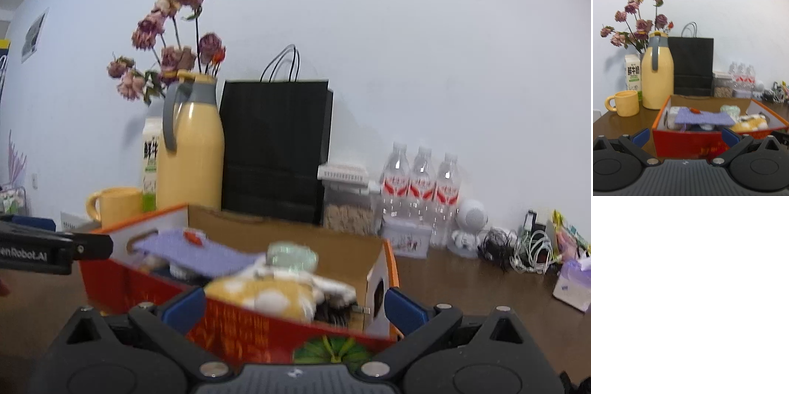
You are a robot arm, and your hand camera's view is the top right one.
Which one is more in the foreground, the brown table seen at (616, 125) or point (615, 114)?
The brown table seen at (616, 125).
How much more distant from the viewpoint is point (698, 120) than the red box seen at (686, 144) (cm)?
About 7.0 centimeters.
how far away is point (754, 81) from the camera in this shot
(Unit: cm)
About 63.8 centimeters.
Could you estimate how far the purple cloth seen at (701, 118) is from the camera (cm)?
About 27.0 centimeters.
